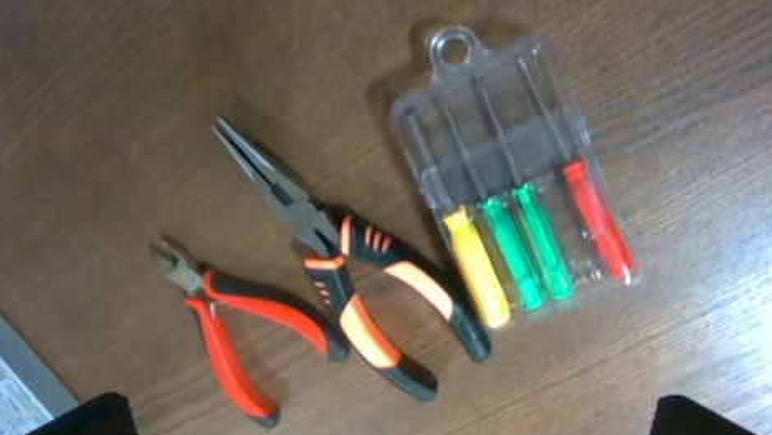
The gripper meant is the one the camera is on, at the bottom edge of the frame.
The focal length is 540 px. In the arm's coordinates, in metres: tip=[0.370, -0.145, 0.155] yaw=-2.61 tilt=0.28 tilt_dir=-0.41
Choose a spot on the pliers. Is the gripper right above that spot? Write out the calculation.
Pliers: at (356, 242)
Where the gripper would land: (447, 238)
Gap right in the picture ≈ -0.042 m
Gap up in the picture ≈ -0.004 m
Picture right, in the arm's axes = (cos(yaw), sin(yaw)) = (cos(-2.61), sin(-2.61)) = (-0.862, -0.507)
Picture up, in the arm's axes = (-sin(yaw), cos(yaw)) = (0.507, -0.862)
Move = gap right × picture right + gap up × picture up = -0.042 × (-0.862, -0.507) + (-0.004) × (0.507, -0.862) = (0.034, 0.025) m
New position = tip + move = (0.370, -0.145) + (0.034, 0.025) = (0.404, -0.120) m
Length of the move = √(0.034² + 0.025²) = 0.042 m
Lined up (within 0.02 m)? 0.042 ≥ 0.02, so no
